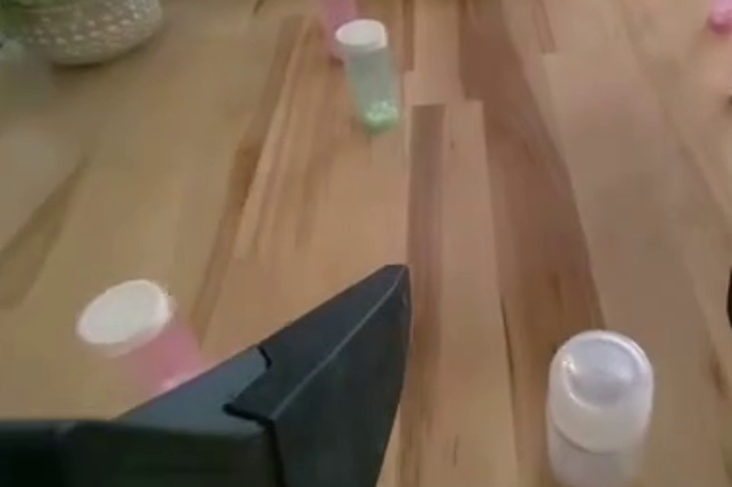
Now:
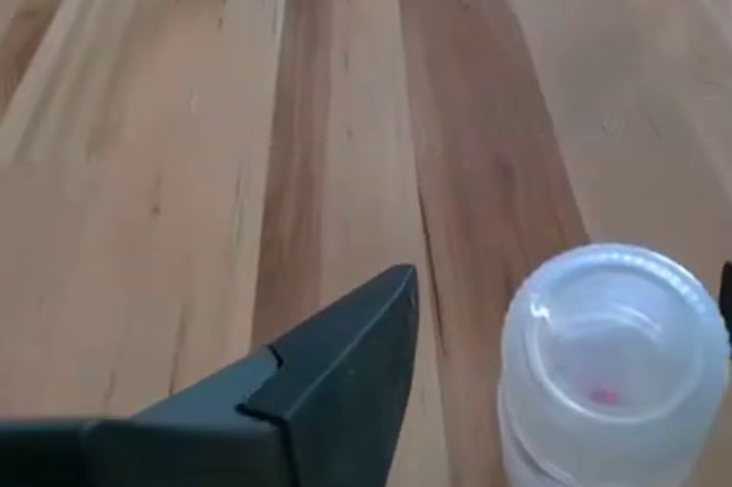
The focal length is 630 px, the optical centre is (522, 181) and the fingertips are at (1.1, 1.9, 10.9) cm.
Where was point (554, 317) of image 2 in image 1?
[574, 365]
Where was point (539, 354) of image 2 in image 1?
[566, 381]
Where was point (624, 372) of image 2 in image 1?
[607, 391]
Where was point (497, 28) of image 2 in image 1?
[553, 175]
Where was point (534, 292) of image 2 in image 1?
[565, 352]
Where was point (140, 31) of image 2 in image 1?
[317, 166]
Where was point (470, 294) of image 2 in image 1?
[532, 364]
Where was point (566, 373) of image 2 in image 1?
[579, 390]
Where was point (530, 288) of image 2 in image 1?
[563, 351]
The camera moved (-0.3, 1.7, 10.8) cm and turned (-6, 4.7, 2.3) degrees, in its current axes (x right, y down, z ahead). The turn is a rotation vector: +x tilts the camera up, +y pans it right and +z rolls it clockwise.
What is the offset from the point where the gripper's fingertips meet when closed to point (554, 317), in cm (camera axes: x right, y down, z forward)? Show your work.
Same point in image 1: (574, 365)
Lens distortion: small
With the camera's turn undone = (574, 365) rotated by (6, -4.7, -2.3) degrees = (527, 294)
Parallax in x = 527 - 554 = -27 px
Pixels from centre = 527 - 522 = 5 px
Depth = (focal length * move right - pixels from centre * move ahead) / parallax = (630 * (-0.3) - 5 * 10.8) / (-27) = (-189 - 54) / (-27) = -243 / (-27) = 9.0 cm
Right of the camera = (x - centre x) * depth / focal length = (554 - 522) * 9.0 / 630 = 0.5 cm
Down from the camera = (y - centre y) * depth / focal length = (317 - 181) * 9.0 / 630 = 1.9 cm
Offset = (right, down, depth) - fingertips = (0.5, 1.9, 9.0) - (1.1, 1.9, 10.9) = (-0.6, 0.0, -1.9) cm
Would the fingertips close on that exact spot? yes
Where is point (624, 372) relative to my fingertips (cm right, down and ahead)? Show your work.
Same point in image 1: (607, 391)
Lens distortion: small
With the camera's turn undone = (607, 391) rotated by (6, -4.7, -2.3) degrees = (560, 316)
Parallax in x = 560 - 624 = -64 px
Pixels from centre = 560 - 522 = 38 px
Depth = (focal length * move right - pixels from centre * move ahead) / parallax = (630 * (-0.3) - 38 * 10.8) / (-64) = (-189 - 410.4) / (-64) = -599.4 / (-64) = 9.4 cm
Right of the camera = (x - centre x) * depth / focal length = (624 - 522) * 9.4 / 630 = 1.5 cm
Down from the camera = (y - centre y) * depth / focal length = (372 - 181) * 9.4 / 630 = 2.8 cm
Offset = (right, down, depth) - fingertips = (1.5, 2.8, 9.4) - (1.1, 1.9, 10.9) = (0.4, 0.9, -1.5) cm
Would the fingertips close on that exact spot? yes
